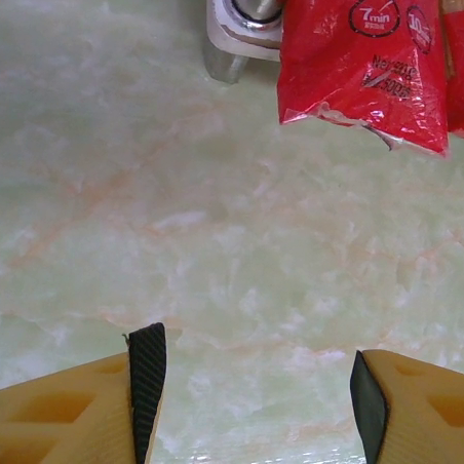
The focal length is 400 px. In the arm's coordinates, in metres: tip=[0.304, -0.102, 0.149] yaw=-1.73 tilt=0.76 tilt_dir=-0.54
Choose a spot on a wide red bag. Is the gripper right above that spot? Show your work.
Wide red bag: pixel (363, 53)
Spot straight below the gripper: (179, 314)
Error right in the image ~ 0.053 m
Error up in the image ~ 0.105 m
Image right, in the arm's axes = (cos(yaw), sin(yaw)) = (cos(-1.73), sin(-1.73)) = (-0.159, -0.987)
Image up, in the arm's axes = (-sin(yaw), cos(yaw)) = (0.987, -0.159)
Move = error right * image right + error up * image up = 0.053 * (-0.159, -0.987) + 0.105 * (0.987, -0.159) = (0.095, -0.069) m
New position = tip + move = (0.304, -0.102) + (0.095, -0.069) = (0.399, -0.171) m
Distance to move = sqrt(0.095**2 + (-0.069)**2) = 0.117 m
Lined up (within 0.02 m)? 0.117 >= 0.02, so no
